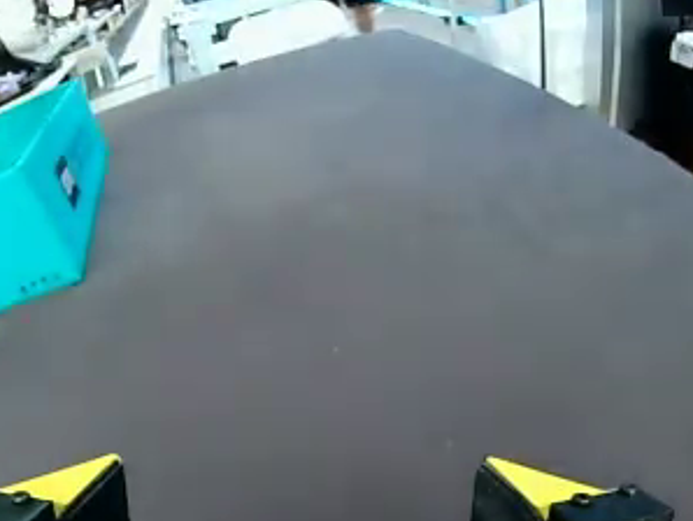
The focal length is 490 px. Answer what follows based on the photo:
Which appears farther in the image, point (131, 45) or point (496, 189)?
point (131, 45)

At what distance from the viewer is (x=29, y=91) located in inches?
66.47

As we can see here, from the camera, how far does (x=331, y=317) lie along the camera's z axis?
36.2cm

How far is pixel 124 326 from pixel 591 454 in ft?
1.191

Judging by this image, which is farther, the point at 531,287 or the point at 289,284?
the point at 289,284

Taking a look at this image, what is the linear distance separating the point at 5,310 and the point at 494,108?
0.641 metres

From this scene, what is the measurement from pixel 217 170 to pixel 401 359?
372mm

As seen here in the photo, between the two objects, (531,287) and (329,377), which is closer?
(329,377)

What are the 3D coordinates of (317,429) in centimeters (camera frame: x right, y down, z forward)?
(-1.7, 10.2, 28.7)

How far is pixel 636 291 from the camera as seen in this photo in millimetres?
334

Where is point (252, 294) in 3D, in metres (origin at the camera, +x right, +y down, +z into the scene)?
(-0.076, 0.027, 0.395)

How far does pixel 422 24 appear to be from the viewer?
4.115 m

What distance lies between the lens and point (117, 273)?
17.62 inches

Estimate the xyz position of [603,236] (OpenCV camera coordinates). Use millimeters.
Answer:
(225, -23, 389)

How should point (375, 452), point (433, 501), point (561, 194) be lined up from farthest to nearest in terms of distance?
point (561, 194)
point (375, 452)
point (433, 501)

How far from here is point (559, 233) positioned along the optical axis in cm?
40.0

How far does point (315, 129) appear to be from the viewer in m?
0.637

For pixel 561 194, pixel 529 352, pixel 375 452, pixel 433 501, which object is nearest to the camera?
pixel 433 501

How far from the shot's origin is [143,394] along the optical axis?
0.324 meters

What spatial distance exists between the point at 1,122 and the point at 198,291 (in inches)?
20.98

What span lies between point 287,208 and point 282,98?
340 mm

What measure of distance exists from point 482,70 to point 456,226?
0.443 m

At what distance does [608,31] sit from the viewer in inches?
61.47
